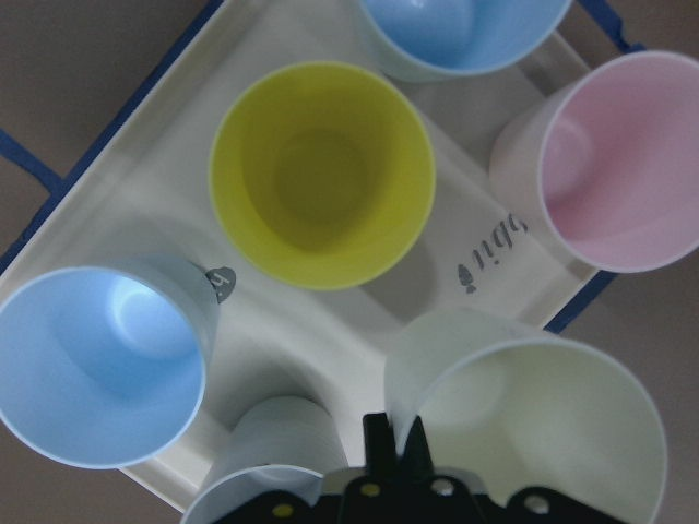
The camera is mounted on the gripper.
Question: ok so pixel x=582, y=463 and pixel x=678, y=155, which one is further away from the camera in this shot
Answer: pixel x=678, y=155

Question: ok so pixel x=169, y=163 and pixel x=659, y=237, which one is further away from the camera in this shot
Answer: pixel x=169, y=163

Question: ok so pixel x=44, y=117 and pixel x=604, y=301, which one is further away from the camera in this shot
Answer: pixel x=604, y=301

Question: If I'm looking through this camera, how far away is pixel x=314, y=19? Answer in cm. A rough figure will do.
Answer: 27

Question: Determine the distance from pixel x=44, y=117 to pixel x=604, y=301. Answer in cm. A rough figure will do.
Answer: 33

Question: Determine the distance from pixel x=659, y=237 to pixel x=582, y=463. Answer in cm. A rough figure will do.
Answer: 11

